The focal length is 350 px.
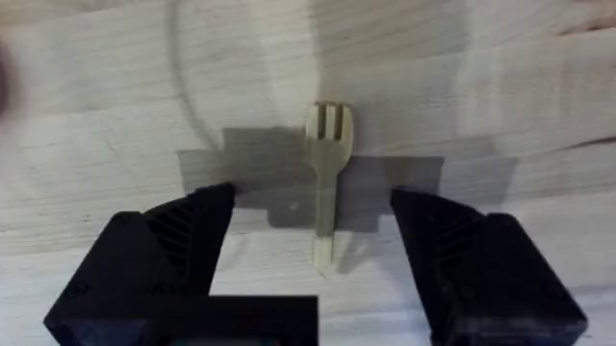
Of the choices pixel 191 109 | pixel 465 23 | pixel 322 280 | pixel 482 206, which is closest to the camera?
pixel 465 23

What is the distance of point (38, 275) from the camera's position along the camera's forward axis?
251 mm

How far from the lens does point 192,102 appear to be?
0.598ft

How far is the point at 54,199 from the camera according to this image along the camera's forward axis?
0.217 meters

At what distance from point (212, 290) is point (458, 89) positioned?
0.209 m

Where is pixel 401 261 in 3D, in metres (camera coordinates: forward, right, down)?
(0.232, 0.059, 0.062)

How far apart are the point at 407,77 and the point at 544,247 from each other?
0.147 metres

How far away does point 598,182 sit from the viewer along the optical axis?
0.647ft

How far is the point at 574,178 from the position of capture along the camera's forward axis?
197 mm

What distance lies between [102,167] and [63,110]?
0.037m

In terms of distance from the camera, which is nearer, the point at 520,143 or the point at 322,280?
the point at 520,143

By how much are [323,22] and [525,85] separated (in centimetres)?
10.3

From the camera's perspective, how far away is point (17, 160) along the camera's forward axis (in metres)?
0.204

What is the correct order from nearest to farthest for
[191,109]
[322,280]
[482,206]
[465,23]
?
[465,23] → [191,109] → [482,206] → [322,280]

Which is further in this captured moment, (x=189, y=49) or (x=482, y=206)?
(x=482, y=206)

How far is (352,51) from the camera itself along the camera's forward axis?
0.548 feet

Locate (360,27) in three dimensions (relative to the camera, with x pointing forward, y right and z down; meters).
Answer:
(0.162, 0.022, -0.065)

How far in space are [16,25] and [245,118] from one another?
115 mm

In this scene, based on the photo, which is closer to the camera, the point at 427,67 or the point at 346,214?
the point at 427,67

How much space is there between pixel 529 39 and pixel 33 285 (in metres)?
0.351

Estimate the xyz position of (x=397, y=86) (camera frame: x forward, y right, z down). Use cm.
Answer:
(17.5, 4.2, -4.1)

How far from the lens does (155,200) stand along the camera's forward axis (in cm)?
21.5

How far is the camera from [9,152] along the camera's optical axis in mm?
201
